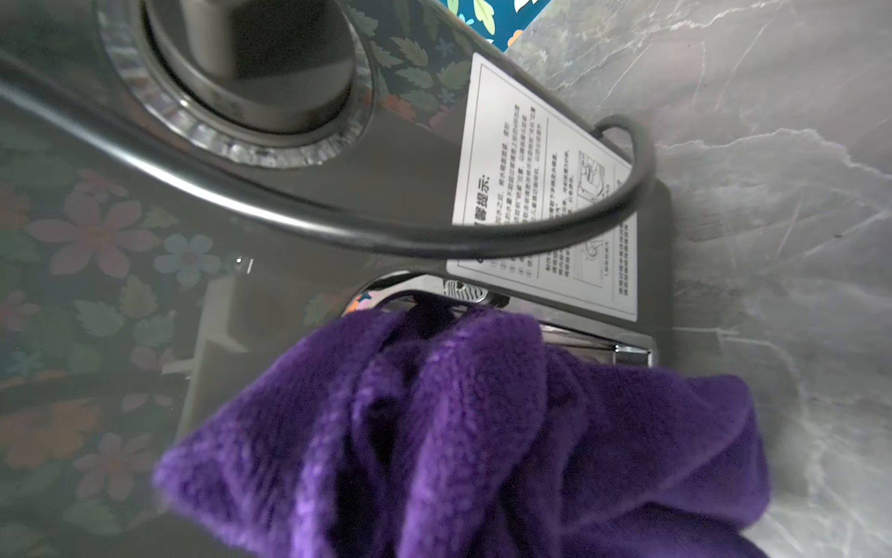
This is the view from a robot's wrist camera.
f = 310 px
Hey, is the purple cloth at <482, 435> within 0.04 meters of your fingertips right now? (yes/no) No.
